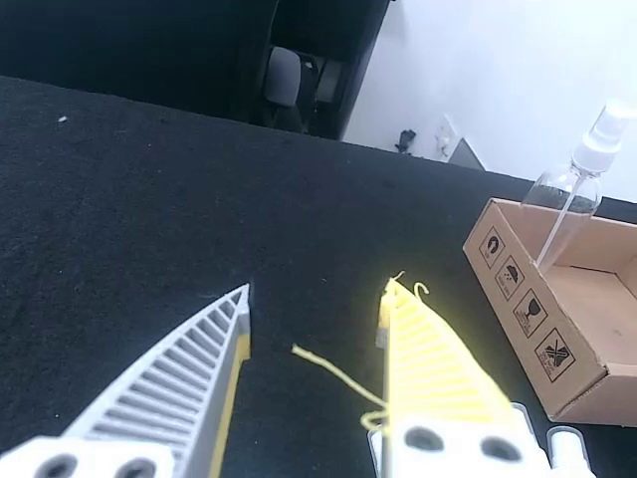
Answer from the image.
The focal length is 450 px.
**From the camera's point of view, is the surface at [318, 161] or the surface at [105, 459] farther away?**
The surface at [318, 161].

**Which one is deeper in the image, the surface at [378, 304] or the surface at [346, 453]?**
The surface at [378, 304].

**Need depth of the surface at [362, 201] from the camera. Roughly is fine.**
About 39 cm.

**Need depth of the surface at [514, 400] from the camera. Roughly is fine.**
About 26 cm.

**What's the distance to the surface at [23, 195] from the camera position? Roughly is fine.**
About 30 cm.

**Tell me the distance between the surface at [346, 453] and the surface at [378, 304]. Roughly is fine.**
About 10 cm.

